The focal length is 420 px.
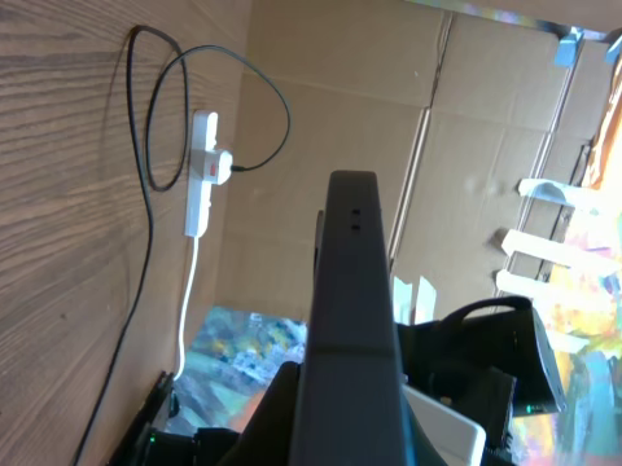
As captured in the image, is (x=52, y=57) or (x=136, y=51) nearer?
(x=52, y=57)

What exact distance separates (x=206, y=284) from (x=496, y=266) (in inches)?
28.83

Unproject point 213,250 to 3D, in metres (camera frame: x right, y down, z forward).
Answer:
(-0.225, 0.040, 0.975)

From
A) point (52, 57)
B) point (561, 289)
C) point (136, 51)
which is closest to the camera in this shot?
point (52, 57)

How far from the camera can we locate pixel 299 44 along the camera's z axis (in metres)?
0.949

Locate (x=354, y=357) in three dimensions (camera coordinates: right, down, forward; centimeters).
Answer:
(0.8, 2.2, 7.4)

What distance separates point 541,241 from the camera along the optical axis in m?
1.065

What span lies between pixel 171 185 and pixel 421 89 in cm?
64.4

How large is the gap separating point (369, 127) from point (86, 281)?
29.70 inches

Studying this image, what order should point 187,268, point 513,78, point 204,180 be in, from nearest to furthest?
point 204,180 < point 187,268 < point 513,78

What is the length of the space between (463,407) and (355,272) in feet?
0.528

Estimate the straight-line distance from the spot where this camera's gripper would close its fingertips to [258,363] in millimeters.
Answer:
1152

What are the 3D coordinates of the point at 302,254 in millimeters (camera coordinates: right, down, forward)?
(-21, 55, 1087)

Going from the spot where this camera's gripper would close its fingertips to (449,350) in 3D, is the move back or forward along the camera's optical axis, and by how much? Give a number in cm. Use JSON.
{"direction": "forward", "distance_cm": 15.2}

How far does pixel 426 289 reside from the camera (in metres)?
1.102

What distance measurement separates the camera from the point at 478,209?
3.421 ft

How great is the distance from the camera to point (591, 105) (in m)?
0.979

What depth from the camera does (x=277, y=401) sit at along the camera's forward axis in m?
0.072

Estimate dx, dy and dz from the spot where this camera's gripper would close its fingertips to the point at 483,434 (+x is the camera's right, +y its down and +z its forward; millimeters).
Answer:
(60, 36, 49)

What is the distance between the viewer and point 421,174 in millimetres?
1021

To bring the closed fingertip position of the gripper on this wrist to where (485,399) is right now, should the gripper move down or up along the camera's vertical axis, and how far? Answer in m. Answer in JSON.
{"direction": "down", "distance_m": 0.051}

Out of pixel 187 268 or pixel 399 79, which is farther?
pixel 399 79

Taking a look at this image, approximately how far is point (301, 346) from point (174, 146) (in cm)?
75.4

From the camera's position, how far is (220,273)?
3.616ft

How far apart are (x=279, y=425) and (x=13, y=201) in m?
0.285

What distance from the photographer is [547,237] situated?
3.497 feet
